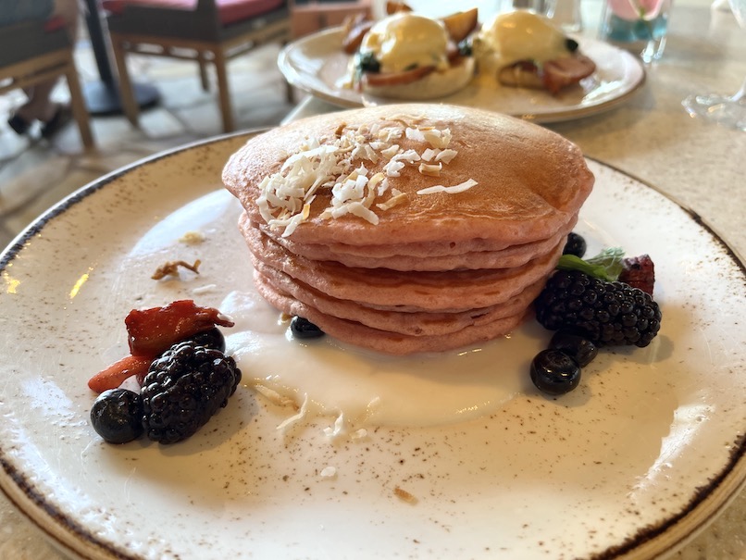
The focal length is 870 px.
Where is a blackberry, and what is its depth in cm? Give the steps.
Position in the image: (598, 309)
Endpoints: (539, 295), (660, 325)
Size in the image = √((660 − 539)² + (325 − 295)²) = 125 px
True size ≈ 4.1 cm
Depth = focal length × true size / size in the image = 870 × 4.1 / 125 = 28.5 cm
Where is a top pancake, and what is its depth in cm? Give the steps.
Position in the image: (484, 156)
Endpoints: (226, 170), (592, 181)
Size in the image = √((592 − 226)² + (181 − 170)²) = 366 px
True size ≈ 12.1 cm
Depth = focal length × true size / size in the image = 870 × 12.1 / 366 = 28.8 cm
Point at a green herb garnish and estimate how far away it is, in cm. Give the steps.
Position in the image: (596, 264)
Endpoints: (557, 264), (621, 264)
Size in the image = 621 − 557 = 64 px
True size ≈ 2.2 cm
Depth = focal length × true size / size in the image = 870 × 2.2 / 64 = 29.9 cm
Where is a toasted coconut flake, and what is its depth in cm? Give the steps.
Position in the image: (449, 189)
Endpoints: (417, 192), (478, 183)
Size in the image = √((478 − 417)² + (192 − 183)²) = 62 px
True size ≈ 1.9 cm
Depth = focal length × true size / size in the image = 870 × 1.9 / 62 = 26.7 cm
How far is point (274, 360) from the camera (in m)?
0.283
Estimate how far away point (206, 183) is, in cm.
37.5
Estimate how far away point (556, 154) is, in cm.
30.0
